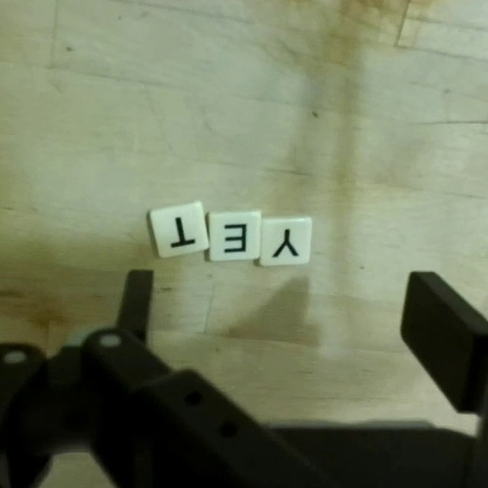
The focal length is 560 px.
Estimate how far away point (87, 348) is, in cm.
11.6
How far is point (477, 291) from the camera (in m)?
0.225
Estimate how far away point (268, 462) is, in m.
0.076
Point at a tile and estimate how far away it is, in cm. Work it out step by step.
Location: (235, 225)
Opposite edges: (209, 235), (259, 235)
Apparent size = 259 - 209 = 50 px
Real size: about 1.9 cm
Depth = focal length * real size / apparent size = 560 * 1.9 / 50 = 21.3 cm
